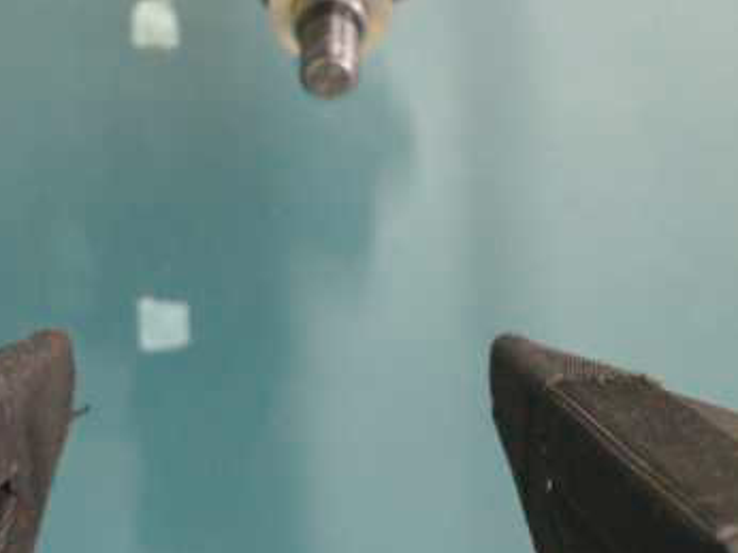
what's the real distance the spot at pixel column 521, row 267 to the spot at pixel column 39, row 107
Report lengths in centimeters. Approx. 11.6cm.
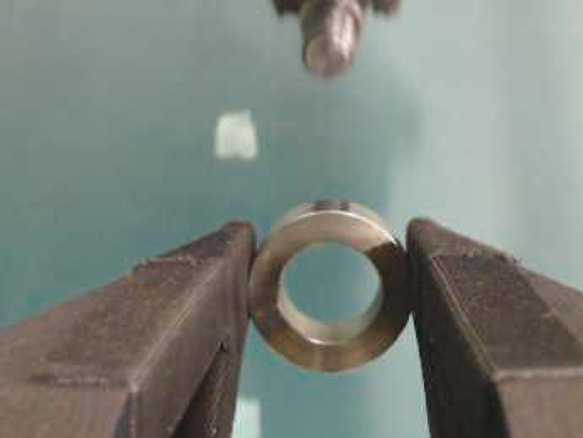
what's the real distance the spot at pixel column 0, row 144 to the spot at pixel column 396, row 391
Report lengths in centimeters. Approx. 11.1cm.
